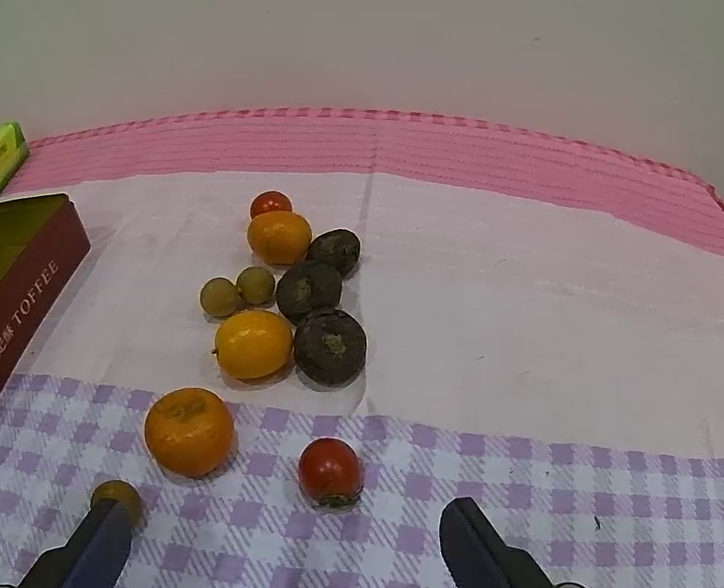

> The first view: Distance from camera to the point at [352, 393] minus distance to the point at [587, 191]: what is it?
-185 mm
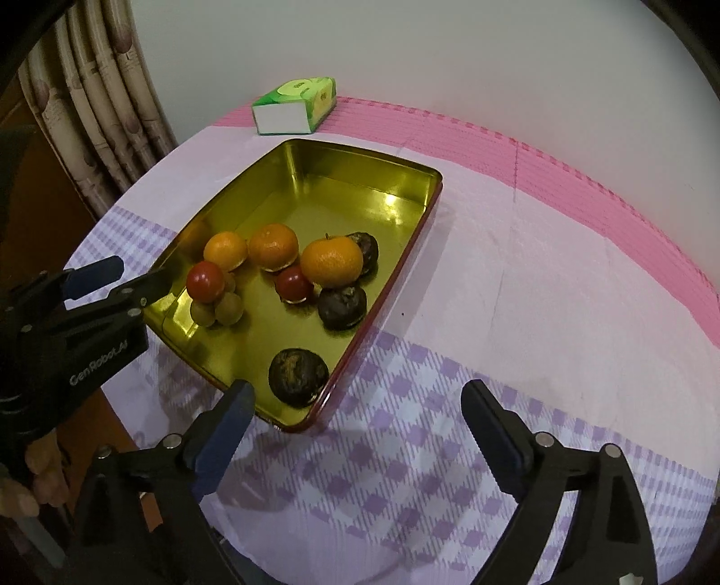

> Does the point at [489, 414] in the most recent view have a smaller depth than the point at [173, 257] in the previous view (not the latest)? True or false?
True
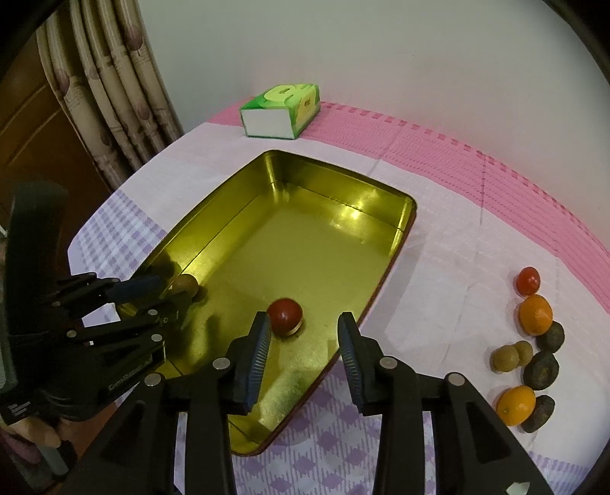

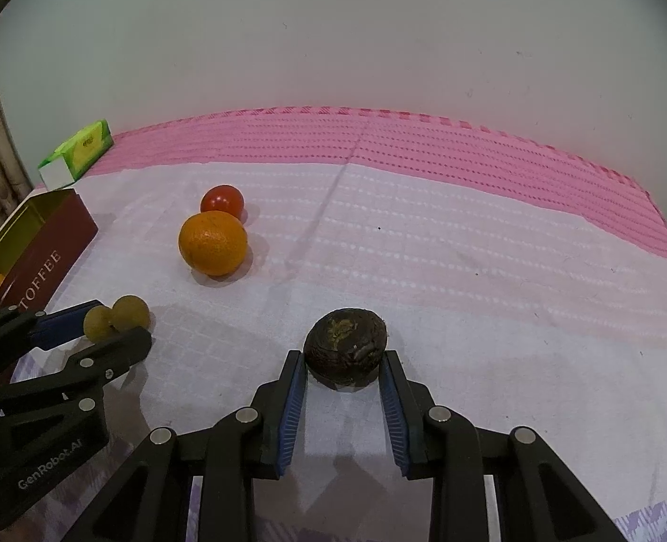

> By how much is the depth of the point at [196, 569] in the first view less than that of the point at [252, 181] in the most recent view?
77 mm
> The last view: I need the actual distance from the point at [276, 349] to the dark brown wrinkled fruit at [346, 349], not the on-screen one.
42 mm
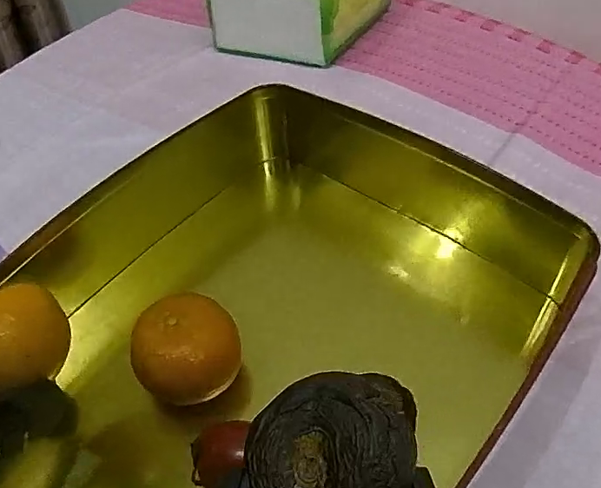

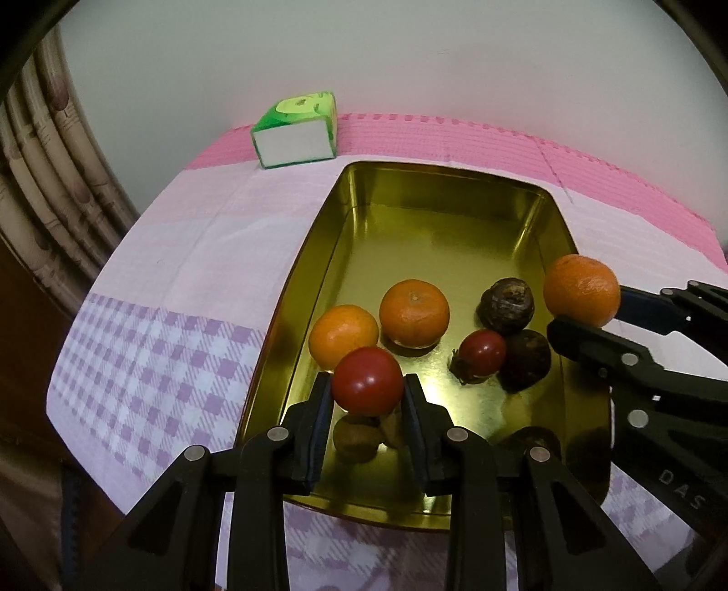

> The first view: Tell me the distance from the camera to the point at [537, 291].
300 mm
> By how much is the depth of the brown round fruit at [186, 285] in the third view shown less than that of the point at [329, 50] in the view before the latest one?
167 mm
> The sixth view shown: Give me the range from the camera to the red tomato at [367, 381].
102 mm
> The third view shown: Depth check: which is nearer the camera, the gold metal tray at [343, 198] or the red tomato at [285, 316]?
The red tomato
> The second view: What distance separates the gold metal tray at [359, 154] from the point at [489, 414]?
252 mm
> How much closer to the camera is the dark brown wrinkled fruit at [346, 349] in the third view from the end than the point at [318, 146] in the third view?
220 mm
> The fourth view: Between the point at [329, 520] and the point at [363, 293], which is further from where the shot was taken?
The point at [363, 293]
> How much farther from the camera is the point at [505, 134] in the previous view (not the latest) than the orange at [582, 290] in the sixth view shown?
210 mm
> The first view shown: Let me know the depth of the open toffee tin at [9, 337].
228 mm
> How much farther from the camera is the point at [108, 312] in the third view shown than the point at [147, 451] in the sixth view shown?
71 mm
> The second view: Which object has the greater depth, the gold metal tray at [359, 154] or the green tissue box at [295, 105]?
The green tissue box
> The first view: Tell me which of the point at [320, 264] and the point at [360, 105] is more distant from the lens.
The point at [360, 105]
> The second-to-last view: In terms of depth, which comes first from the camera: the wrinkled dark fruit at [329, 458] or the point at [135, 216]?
The wrinkled dark fruit at [329, 458]
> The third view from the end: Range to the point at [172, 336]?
140 mm
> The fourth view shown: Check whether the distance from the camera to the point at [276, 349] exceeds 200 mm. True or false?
False
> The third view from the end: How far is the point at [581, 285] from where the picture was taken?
149 mm
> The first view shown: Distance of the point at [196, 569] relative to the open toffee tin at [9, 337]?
198 mm
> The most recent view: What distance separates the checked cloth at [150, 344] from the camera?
183 mm
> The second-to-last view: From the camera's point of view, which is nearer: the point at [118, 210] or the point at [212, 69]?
The point at [118, 210]
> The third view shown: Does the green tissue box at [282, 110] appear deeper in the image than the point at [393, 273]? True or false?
True
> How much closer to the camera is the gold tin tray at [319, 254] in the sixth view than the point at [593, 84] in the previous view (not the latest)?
165 mm
